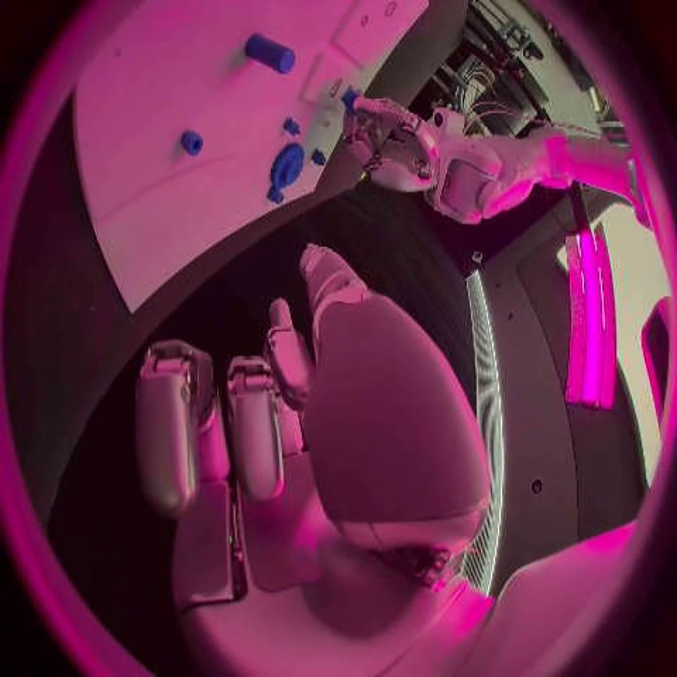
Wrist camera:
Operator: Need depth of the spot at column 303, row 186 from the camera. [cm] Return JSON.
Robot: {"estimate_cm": 33.5}
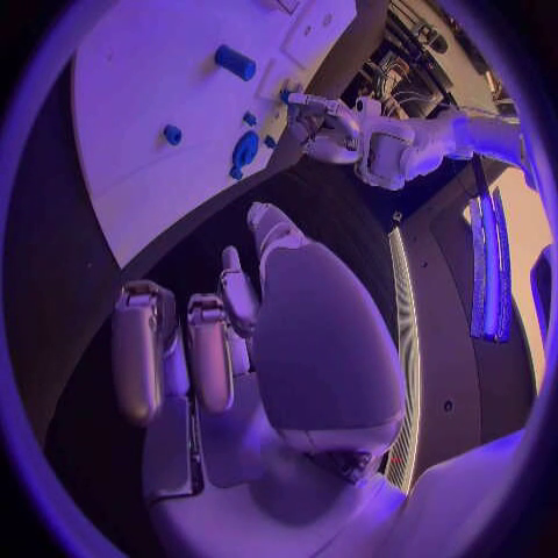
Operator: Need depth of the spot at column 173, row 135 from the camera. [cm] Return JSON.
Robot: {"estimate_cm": 9.4}
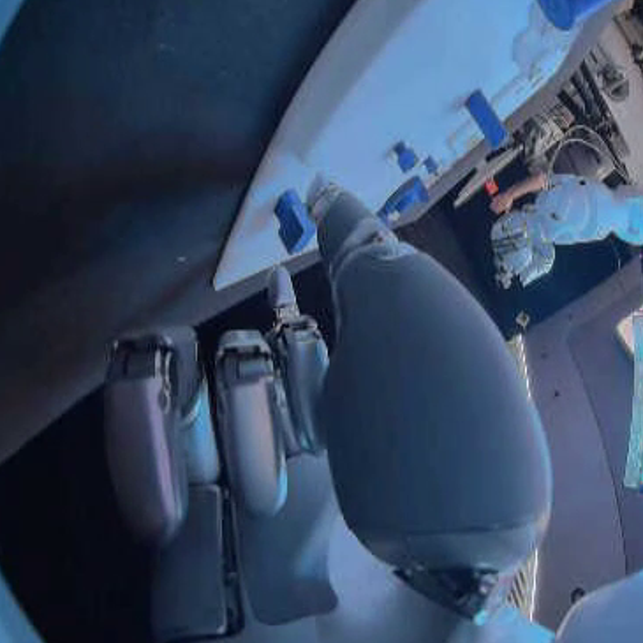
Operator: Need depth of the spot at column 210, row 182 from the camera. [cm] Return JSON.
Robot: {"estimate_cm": 10.1}
